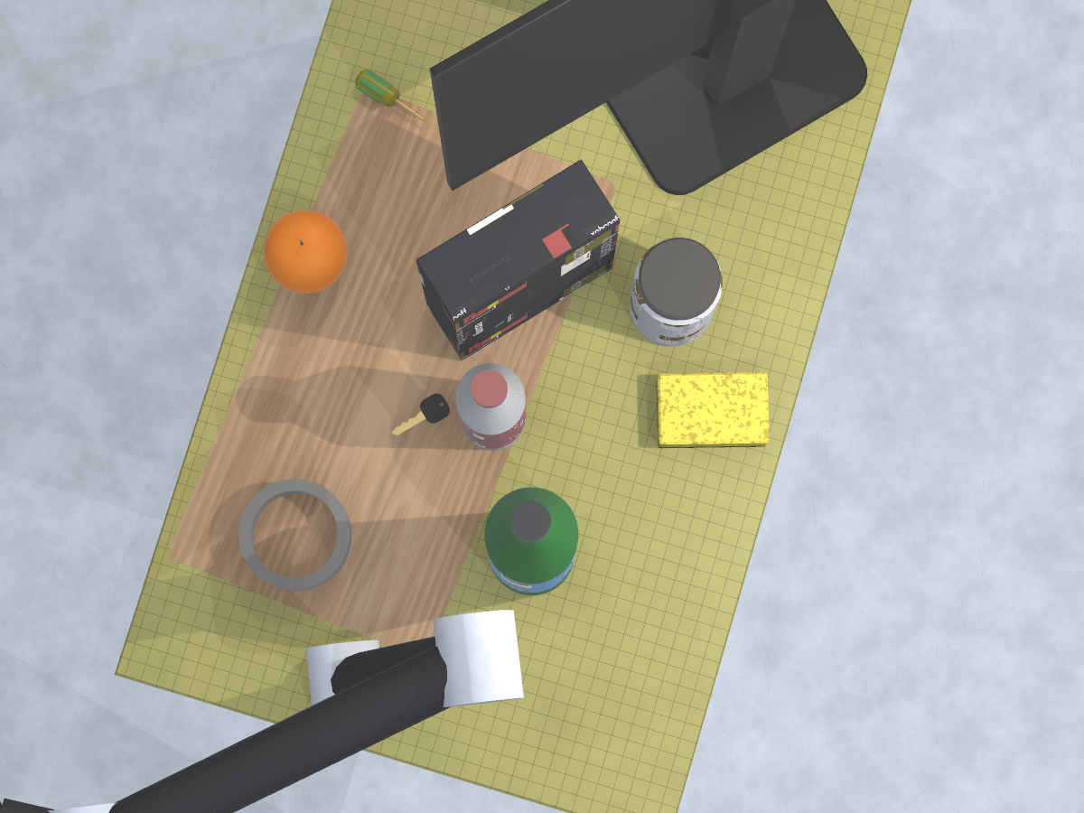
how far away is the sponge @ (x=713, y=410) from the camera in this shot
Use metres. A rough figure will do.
2.1
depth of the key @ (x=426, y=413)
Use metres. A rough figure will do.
2.2
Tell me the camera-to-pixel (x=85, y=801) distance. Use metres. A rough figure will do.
3.0
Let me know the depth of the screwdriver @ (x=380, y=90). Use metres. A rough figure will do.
2.2
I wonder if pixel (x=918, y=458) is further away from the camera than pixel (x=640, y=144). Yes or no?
yes
